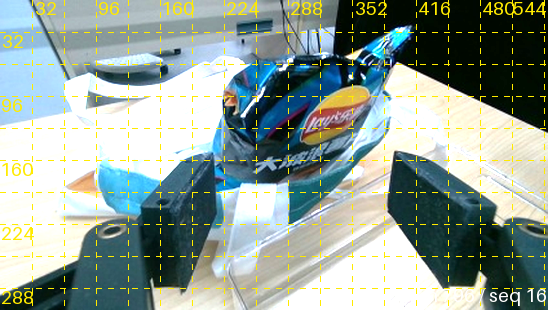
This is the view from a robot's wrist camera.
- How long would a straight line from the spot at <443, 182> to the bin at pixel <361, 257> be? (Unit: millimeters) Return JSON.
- {"answer_mm": 217}
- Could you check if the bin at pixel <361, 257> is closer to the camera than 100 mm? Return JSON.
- {"answer": false}
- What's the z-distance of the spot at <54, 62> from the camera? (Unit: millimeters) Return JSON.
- {"answer_mm": 1105}
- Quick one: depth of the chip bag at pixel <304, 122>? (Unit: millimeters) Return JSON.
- {"answer_mm": 188}
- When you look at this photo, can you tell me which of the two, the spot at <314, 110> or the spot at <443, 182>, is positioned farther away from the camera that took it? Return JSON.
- {"answer": "spot at <314, 110>"}
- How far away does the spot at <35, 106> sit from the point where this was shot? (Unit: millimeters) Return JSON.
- {"answer_mm": 1166}
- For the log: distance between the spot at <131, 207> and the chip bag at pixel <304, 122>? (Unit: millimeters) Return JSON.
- {"answer_mm": 133}
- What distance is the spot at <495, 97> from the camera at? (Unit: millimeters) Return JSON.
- {"answer_mm": 1146}
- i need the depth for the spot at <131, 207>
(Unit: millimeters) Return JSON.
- {"answer_mm": 194}
